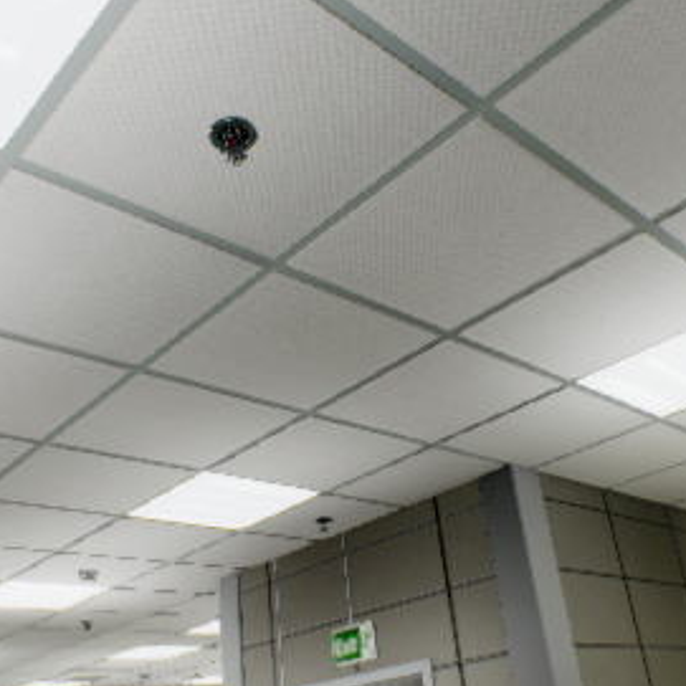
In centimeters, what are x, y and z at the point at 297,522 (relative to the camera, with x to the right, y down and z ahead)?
(-34, 140, 615)

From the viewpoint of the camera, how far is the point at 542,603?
197 inches

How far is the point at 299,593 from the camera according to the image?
22.0ft

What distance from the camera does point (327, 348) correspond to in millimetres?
3703

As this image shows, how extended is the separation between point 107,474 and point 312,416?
4.53 feet

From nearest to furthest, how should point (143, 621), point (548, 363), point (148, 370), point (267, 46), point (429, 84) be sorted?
point (267, 46) < point (429, 84) < point (148, 370) < point (548, 363) < point (143, 621)

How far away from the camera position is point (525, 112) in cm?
250

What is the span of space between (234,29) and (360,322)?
161 cm

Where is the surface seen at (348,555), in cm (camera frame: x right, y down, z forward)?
(5, 172, 639)

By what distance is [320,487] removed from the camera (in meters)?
5.45

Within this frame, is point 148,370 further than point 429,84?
Yes

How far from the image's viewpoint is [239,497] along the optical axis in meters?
5.47

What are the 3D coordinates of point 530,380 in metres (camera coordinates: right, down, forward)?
(0.99, 0.21, 4.25)

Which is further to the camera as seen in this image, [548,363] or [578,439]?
[578,439]

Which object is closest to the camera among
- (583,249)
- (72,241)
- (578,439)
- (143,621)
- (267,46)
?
(267,46)

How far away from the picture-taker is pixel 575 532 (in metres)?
5.67

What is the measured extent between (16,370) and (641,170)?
2.69 m

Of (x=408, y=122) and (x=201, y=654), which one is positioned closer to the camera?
(x=408, y=122)

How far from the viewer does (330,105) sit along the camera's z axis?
240cm

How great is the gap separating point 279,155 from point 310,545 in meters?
4.79

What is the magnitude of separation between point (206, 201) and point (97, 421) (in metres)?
1.86

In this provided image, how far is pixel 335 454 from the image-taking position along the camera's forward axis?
492cm

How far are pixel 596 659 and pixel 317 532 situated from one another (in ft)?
7.66
